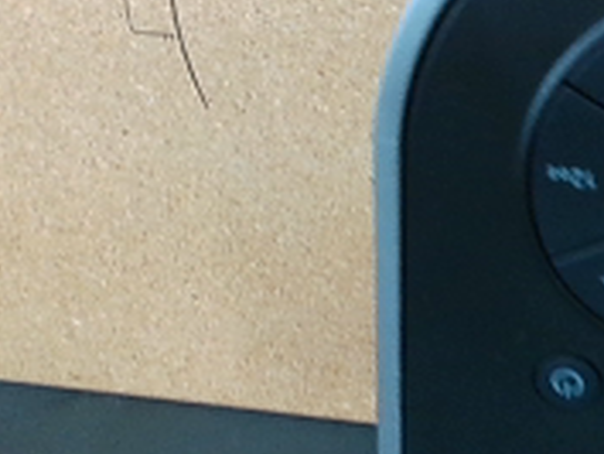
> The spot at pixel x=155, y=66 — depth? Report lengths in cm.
Approx. 53.6 centimetres.
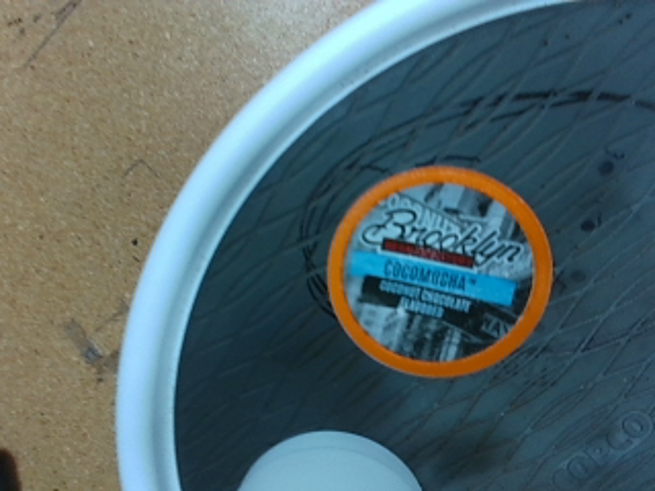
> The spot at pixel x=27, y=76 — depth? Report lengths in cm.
Approx. 36.9 centimetres.
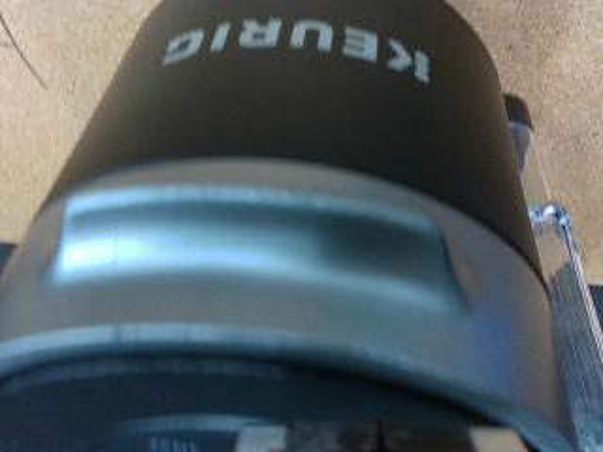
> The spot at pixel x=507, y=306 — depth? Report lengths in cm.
Approx. 9.1 centimetres.
